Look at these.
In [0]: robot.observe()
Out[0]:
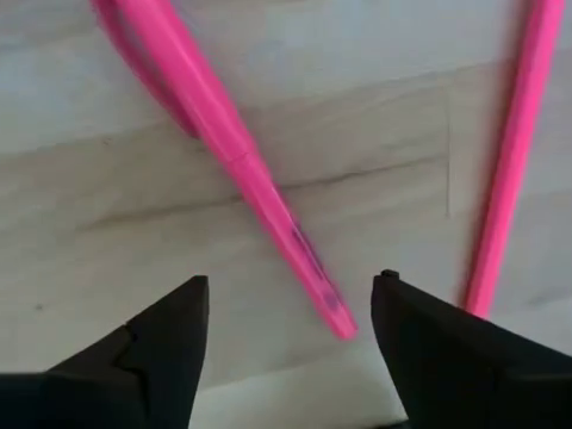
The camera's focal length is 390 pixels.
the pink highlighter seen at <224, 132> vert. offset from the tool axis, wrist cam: Up: 0.04 metres.
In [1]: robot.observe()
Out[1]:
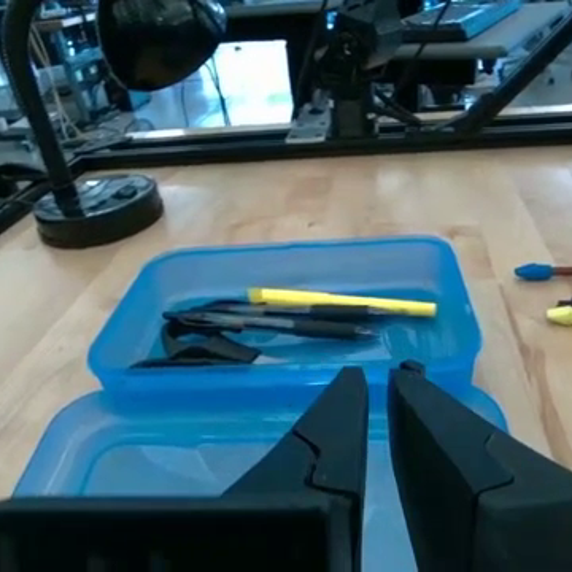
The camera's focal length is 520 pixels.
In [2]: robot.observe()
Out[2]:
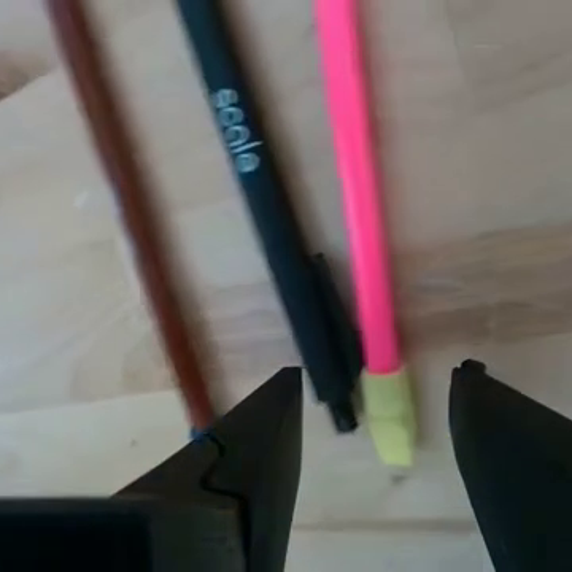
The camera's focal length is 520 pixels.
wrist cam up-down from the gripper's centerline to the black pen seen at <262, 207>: Up: 0.03 metres.
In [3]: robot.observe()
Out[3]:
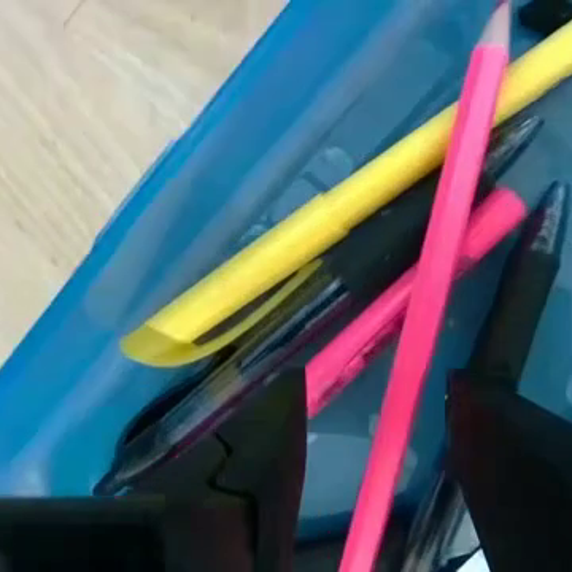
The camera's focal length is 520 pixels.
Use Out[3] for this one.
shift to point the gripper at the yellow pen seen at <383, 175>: Right: 0.00 metres; up: 0.04 metres.
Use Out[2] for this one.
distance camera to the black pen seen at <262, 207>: 0.12 metres.
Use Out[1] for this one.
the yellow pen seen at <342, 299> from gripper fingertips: 0.24 metres.
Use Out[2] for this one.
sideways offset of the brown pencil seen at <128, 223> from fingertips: Left: 0.06 metres.
